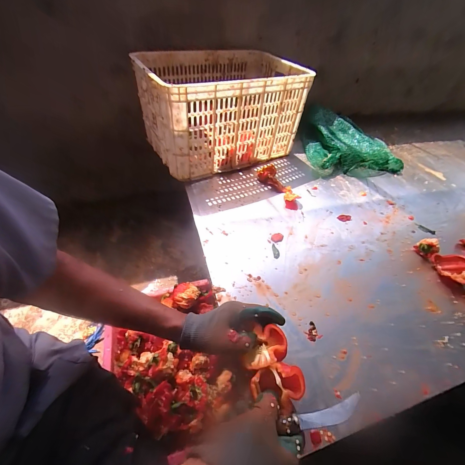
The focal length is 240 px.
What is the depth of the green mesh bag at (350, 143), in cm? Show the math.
Edges: (307, 111), (399, 173)
Actual size ≈ 44.7 cm
Size in pixels = √((399 − 307)² + (173 − 111)²) = 111 px
Depth = focal length × actual size / size in pixels = 240 × 44.7 / 111 = 96.6 cm
